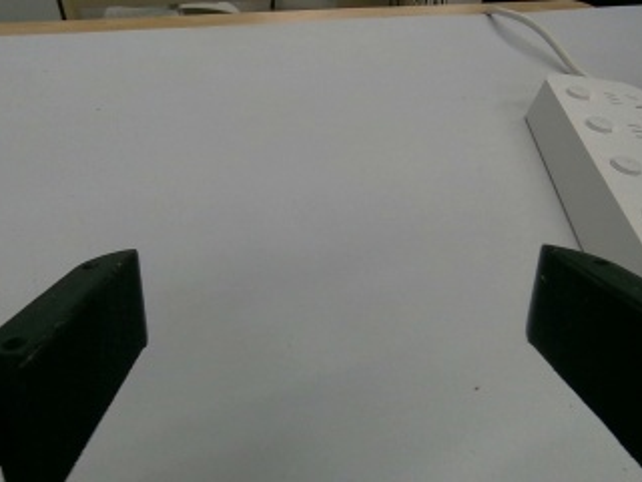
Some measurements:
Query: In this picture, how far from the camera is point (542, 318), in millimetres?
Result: 95 mm.
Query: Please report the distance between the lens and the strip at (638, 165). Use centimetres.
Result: 23.4 cm.
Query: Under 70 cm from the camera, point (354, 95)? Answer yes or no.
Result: Yes.
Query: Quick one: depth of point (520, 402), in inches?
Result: 6.5 in.
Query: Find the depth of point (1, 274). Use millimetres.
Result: 175 mm.
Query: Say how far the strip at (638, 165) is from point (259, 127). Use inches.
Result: 8.3 in.
